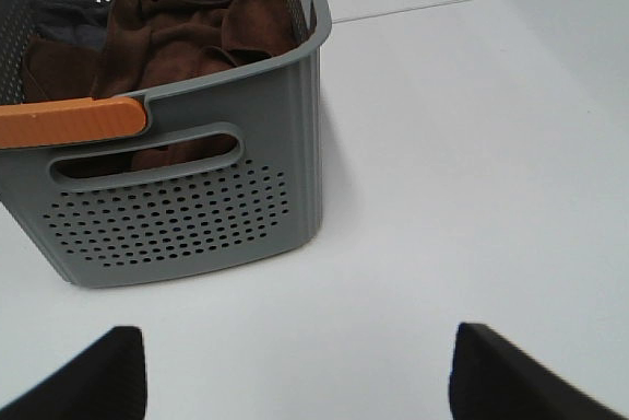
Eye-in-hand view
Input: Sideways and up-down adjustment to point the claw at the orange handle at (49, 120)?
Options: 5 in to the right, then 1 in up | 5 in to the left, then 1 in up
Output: 5 in to the left, then 1 in up
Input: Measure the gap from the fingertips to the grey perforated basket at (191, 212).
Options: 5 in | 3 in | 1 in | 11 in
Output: 11 in
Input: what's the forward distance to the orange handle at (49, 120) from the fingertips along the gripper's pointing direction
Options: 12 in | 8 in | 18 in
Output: 8 in
